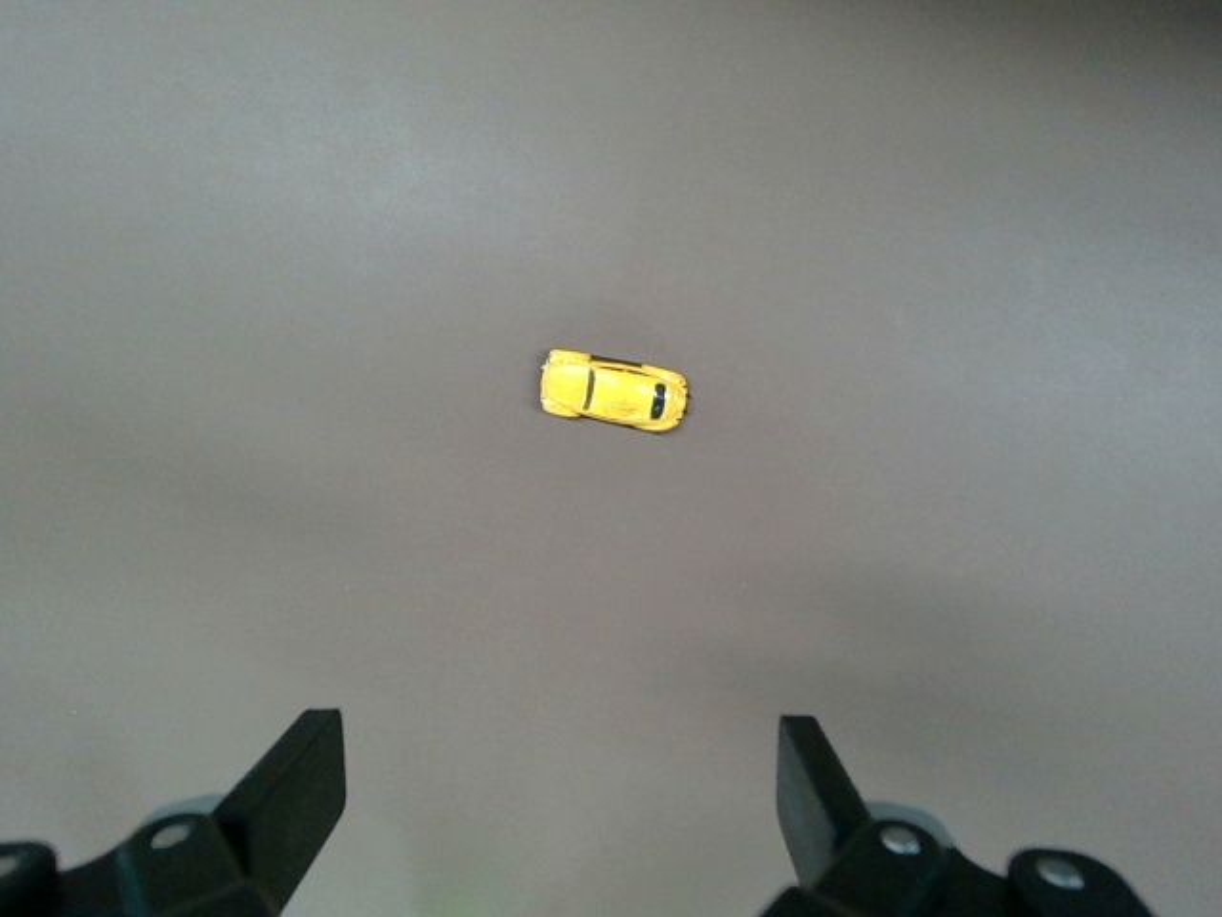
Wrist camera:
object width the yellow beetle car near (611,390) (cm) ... 4.6
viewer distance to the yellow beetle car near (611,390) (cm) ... 52.5
